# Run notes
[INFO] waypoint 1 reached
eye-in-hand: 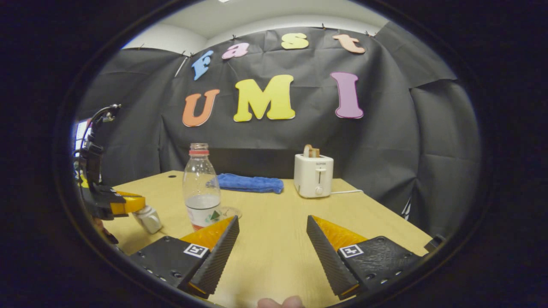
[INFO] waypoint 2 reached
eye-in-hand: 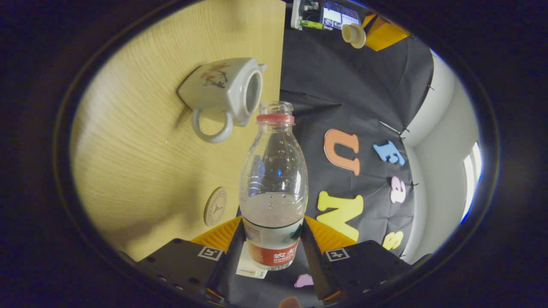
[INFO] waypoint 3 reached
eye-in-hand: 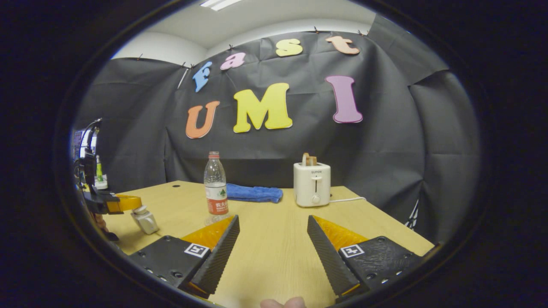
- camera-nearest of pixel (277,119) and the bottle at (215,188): the bottle at (215,188)
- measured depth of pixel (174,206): 41.6 cm
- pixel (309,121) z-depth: 64.7 cm
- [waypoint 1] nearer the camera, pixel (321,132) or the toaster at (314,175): the toaster at (314,175)
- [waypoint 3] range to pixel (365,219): 30.6 cm
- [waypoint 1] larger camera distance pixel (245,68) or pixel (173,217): pixel (245,68)
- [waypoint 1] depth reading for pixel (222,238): 8.9 cm
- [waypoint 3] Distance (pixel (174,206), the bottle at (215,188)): 30.2 cm
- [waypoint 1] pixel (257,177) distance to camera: 67.0 cm
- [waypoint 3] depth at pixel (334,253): 6.5 cm
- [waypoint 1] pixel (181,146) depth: 85.4 cm
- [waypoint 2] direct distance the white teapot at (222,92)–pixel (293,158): 9.8 cm
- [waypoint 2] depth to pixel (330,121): 92.5 cm
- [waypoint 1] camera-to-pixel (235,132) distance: 74.2 cm
